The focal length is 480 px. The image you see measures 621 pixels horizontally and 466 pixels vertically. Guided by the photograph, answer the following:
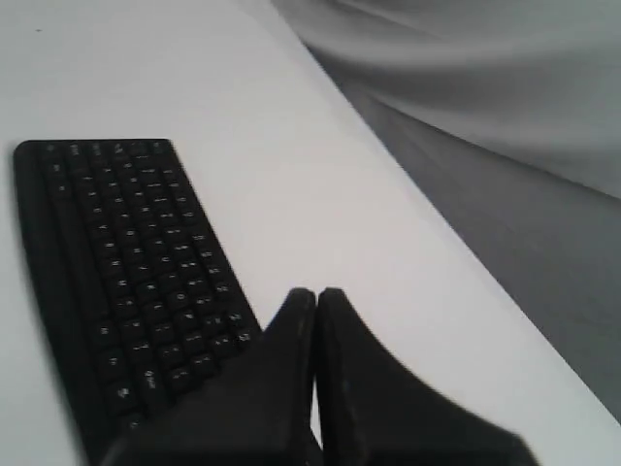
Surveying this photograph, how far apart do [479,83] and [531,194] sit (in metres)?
0.242

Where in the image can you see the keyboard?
(125,252)

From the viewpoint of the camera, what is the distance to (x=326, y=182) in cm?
63.0

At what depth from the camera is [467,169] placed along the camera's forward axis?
103.3 cm

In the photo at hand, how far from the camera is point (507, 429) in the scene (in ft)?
1.508

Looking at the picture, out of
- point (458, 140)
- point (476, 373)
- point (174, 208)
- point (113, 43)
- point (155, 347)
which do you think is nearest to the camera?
point (155, 347)

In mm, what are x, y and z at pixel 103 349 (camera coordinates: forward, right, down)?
(331, -142, 94)

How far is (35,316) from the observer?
0.344m

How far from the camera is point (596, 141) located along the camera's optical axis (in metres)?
0.826

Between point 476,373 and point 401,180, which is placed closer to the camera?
point 476,373

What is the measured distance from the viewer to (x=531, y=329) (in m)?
0.589

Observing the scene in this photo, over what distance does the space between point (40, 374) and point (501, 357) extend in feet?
1.457

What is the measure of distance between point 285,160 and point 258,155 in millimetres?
38

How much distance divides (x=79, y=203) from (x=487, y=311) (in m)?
0.461

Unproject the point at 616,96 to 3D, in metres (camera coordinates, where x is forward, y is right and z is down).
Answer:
(0.786, 0.500, -0.190)

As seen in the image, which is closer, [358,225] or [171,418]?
[171,418]

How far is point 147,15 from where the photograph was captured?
0.732 m

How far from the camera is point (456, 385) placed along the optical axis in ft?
1.549
